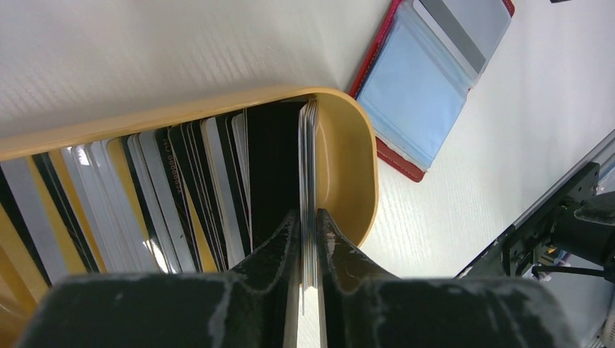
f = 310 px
(1) What's the 3D distance point (x=67, y=221) to point (x=183, y=207)? Answer in a sentence.
Solution: distance from point (x=67, y=221) to point (x=183, y=207) is roughly 41 mm
(2) Please estimate how far point (x=39, y=270) lies from point (x=244, y=247). Answer in a sentence.
Solution: The distance separating point (x=39, y=270) and point (x=244, y=247) is roughly 80 mm.
(3) Tell me the distance between point (x=473, y=103) and point (x=241, y=288). Answer in a sentence.
Solution: A straight line from point (x=473, y=103) to point (x=241, y=288) would be 279 mm long.
(4) Checking: how far is point (x=241, y=288) from my camera right now? Answer in a sentence.
Solution: In this image, the depth of point (x=241, y=288) is roughly 34 mm.
(5) Estimate the camera's range to point (x=244, y=247). Answer in a sentence.
Solution: Looking through the camera, point (x=244, y=247) is about 158 mm away.
(6) What's the distance from my viewpoint to point (x=183, y=207)? Answer in a sentence.
Solution: The image puts point (x=183, y=207) at a depth of 137 mm.
(7) For this image, determine the depth of point (x=386, y=60). Answer in a sentence.
Solution: The z-distance from the camera to point (x=386, y=60) is 191 mm.
